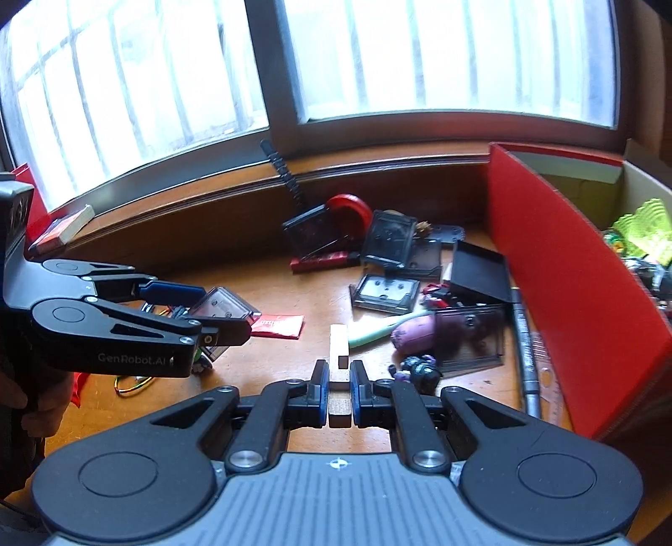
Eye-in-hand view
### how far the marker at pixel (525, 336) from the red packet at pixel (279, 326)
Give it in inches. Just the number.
8.9

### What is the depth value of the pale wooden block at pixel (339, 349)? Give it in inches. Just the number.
6.0

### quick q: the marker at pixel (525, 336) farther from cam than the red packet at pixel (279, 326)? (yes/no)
no

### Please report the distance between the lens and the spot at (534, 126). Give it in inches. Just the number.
16.3

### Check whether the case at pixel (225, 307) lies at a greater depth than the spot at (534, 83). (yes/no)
no

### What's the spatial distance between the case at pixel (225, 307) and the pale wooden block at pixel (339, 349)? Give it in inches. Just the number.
4.6

